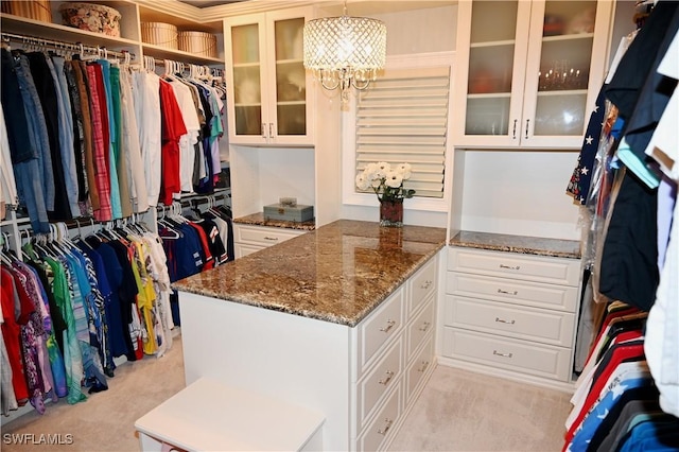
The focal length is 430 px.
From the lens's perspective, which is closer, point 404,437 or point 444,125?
point 404,437

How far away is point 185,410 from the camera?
5.75ft

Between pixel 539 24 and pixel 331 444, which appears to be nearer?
pixel 331 444

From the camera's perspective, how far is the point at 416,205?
3.26 metres

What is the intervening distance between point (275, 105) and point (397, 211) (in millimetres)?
1205

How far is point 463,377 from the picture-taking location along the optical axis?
2852mm

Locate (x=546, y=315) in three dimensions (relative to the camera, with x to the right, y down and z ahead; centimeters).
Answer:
(129, 56, 267)

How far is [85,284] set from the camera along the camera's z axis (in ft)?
8.53

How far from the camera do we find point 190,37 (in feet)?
11.4

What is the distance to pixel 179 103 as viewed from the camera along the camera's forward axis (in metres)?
3.09

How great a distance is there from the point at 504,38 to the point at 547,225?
126 cm

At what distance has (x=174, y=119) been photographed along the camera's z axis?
302cm

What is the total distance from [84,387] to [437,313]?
7.61ft

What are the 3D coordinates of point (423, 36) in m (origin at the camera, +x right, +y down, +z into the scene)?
(0.59, -1.33, 3.01)

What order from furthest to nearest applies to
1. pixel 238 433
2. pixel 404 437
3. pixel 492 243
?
pixel 492 243, pixel 404 437, pixel 238 433

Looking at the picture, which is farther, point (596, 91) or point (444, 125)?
point (444, 125)

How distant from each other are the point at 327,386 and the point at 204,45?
2.97 metres

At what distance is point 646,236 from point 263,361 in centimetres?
148

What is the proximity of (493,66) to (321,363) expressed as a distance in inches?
79.6

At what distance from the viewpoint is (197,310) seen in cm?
198

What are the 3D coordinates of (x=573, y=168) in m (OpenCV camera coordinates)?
(1.54, -0.38, 2.83)

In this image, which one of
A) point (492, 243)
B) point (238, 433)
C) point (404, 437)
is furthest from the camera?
point (492, 243)

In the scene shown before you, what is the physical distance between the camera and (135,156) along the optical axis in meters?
2.78
